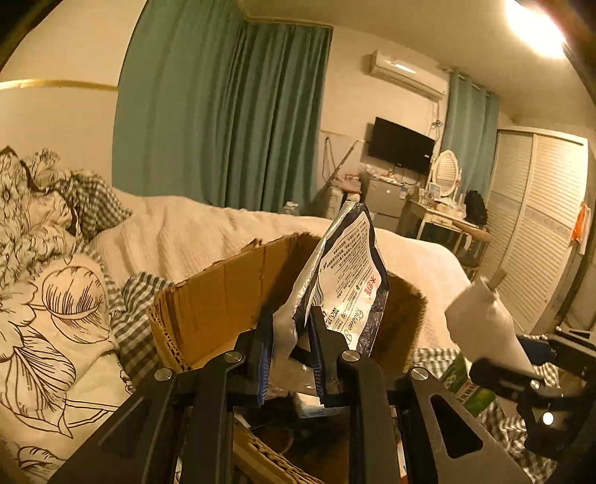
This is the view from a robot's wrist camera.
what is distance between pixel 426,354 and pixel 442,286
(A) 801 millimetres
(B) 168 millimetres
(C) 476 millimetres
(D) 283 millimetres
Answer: D
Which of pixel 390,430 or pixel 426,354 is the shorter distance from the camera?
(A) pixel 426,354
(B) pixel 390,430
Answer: B
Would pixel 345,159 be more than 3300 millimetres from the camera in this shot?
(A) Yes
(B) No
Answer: B
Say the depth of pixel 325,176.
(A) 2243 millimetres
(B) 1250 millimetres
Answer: A
